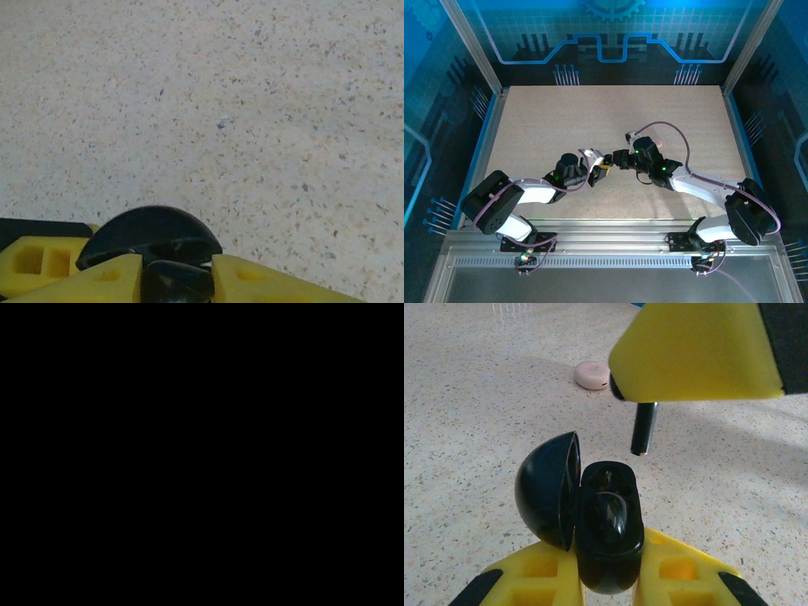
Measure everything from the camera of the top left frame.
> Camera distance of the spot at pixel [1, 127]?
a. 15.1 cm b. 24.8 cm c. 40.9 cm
c.
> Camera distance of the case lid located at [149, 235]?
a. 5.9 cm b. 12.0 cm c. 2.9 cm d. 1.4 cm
b.
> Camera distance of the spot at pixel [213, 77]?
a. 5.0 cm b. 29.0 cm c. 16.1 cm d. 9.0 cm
b.
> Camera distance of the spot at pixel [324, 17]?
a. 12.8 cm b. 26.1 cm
b.
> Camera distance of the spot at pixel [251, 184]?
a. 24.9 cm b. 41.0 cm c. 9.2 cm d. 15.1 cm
a.
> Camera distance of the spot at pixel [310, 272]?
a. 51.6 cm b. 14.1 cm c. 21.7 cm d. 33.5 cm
c.
